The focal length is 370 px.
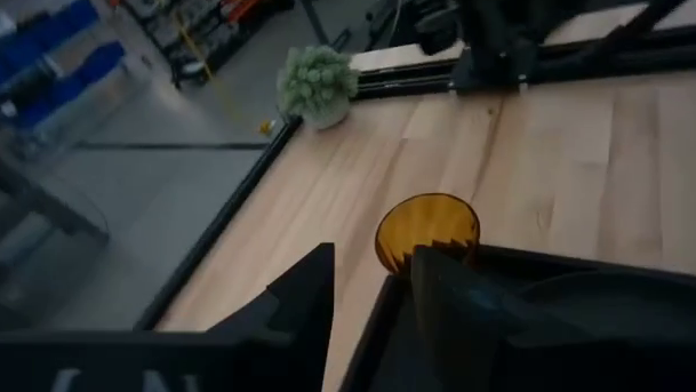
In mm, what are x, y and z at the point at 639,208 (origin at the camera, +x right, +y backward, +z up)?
(300, -378, -13)

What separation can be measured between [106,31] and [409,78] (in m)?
4.899

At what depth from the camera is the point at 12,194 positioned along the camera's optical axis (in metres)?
2.615

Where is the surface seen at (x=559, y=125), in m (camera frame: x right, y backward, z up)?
(0.284, -0.498, 0.095)

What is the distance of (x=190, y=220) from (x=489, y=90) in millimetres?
2151

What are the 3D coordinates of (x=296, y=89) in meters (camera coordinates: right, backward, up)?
(-0.090, -0.650, 0.186)

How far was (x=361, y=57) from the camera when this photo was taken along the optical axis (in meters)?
0.863

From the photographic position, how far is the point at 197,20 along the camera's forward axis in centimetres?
384.0

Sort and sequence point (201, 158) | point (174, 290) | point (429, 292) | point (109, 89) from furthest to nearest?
point (109, 89) → point (201, 158) → point (174, 290) → point (429, 292)

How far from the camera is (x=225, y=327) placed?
0.199ft

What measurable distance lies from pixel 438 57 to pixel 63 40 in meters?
4.828

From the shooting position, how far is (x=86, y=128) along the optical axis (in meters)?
4.190

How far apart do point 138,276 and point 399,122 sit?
2094mm

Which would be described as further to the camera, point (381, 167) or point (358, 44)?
point (358, 44)

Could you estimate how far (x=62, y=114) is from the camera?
399.8 centimetres

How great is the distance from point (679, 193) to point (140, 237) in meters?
2.698

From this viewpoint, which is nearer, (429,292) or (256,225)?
(429,292)

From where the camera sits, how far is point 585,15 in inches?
24.96

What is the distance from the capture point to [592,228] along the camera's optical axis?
0.384 metres

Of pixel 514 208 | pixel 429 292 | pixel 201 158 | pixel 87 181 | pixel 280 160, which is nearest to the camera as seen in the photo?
pixel 429 292

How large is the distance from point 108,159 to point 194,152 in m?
1.335

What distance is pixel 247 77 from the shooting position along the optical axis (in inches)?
143.09

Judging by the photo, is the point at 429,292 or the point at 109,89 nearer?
the point at 429,292
